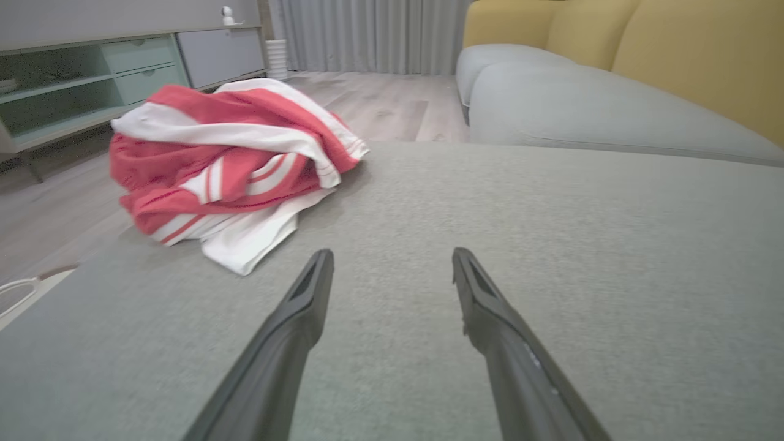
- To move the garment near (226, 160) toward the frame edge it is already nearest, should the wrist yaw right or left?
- right
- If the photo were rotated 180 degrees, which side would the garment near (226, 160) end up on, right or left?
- right
